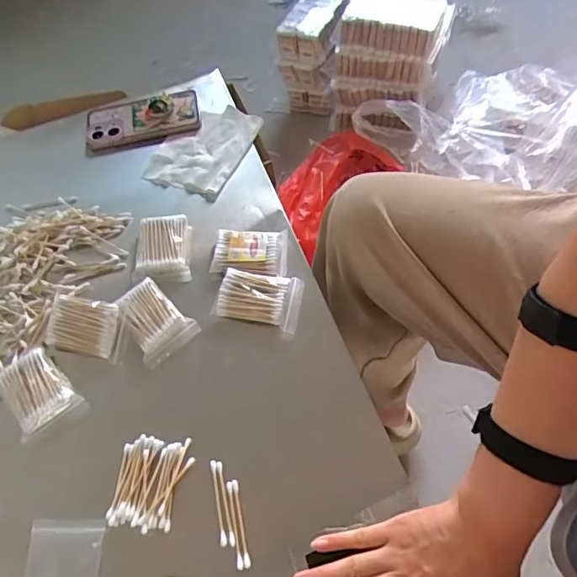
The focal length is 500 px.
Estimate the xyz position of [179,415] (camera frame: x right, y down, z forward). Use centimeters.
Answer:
(-10.7, 12.5, 49.3)

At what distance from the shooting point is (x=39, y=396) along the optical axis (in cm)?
49.9

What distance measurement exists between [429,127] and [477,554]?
2.640 ft

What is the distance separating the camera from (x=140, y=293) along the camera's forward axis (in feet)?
1.799

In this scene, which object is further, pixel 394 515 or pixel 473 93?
pixel 473 93

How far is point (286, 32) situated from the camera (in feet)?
3.806

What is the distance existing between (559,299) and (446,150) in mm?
760

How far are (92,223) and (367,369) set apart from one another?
0.418 m

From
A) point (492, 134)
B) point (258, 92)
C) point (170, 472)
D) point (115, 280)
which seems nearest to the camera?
point (170, 472)

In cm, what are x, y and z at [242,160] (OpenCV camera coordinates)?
(-6.0, -16.9, 66.1)

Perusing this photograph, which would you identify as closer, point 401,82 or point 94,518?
point 94,518

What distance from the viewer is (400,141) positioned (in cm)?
111.2

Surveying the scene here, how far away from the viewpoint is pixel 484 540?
1.208 ft

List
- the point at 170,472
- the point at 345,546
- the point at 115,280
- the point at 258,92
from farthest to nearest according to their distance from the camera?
the point at 258,92 → the point at 115,280 → the point at 170,472 → the point at 345,546

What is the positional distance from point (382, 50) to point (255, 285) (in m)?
0.729

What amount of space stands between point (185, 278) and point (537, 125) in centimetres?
77.7

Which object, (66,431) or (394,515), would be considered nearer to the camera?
(394,515)

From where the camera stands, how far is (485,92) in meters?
1.046

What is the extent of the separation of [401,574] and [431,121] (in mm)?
826

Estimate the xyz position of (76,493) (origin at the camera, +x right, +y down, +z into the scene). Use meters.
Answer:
(-0.196, 0.189, 0.463)

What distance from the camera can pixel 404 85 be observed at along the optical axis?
43.66 inches

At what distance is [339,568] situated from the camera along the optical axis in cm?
41.0

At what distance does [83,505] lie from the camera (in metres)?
0.457
